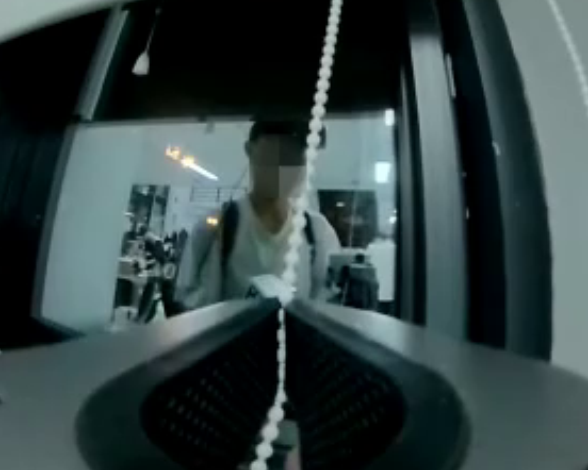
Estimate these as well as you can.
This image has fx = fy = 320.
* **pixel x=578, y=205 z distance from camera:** 16.1 cm
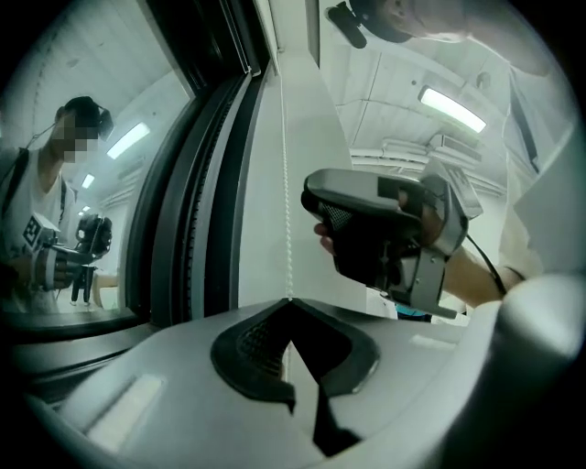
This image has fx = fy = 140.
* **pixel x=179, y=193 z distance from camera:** 18.8 cm
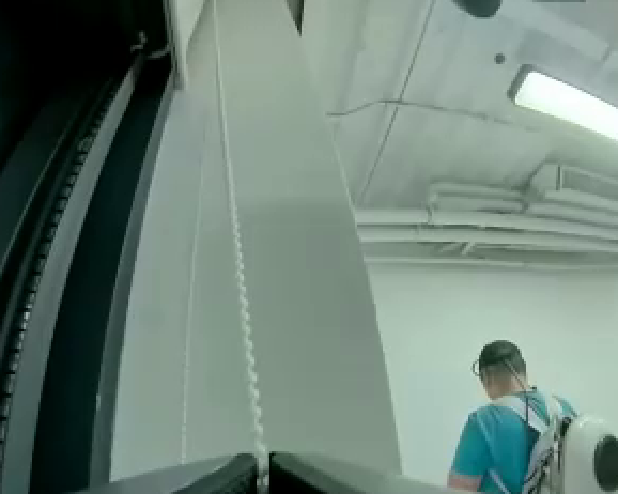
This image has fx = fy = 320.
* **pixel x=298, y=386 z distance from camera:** 24.5 cm
